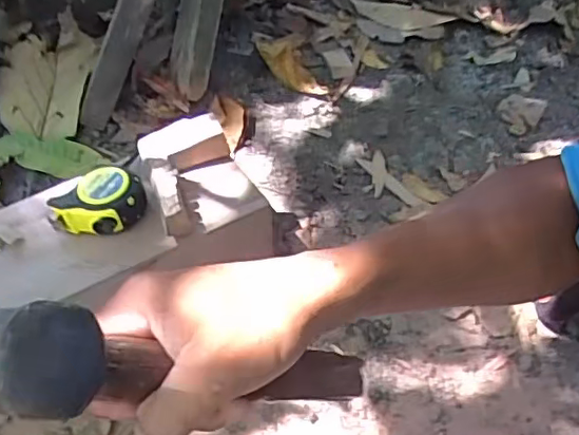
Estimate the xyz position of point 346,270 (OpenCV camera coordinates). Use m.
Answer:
(0.028, 0.026, 0.297)

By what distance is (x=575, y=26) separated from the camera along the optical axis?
1114mm

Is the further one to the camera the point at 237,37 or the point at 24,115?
the point at 237,37

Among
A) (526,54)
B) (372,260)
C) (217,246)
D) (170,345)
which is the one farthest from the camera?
(526,54)

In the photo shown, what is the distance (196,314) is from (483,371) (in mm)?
571

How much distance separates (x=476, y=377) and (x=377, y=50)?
0.634 m

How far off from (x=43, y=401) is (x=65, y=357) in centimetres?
1.5

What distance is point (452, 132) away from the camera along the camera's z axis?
3.249 ft

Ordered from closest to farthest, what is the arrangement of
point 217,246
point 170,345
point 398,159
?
point 170,345 < point 217,246 < point 398,159

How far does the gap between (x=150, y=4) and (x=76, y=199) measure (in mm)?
457

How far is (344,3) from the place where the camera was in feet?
3.950

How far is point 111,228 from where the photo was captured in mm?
696

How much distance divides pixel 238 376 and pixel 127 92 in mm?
868

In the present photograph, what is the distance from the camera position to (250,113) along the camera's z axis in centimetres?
103.1

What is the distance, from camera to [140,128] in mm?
1017

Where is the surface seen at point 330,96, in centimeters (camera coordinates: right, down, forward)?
(7.2, -21.1, 105.3)

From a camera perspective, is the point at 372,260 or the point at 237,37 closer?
the point at 372,260

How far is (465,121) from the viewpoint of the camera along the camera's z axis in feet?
3.285

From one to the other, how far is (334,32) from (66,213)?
26.90 inches

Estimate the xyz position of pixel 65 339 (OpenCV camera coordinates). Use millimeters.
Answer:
(-72, 39, 195)

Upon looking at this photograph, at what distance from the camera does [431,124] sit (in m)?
1.000

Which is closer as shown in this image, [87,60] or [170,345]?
[170,345]

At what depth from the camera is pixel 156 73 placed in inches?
43.53
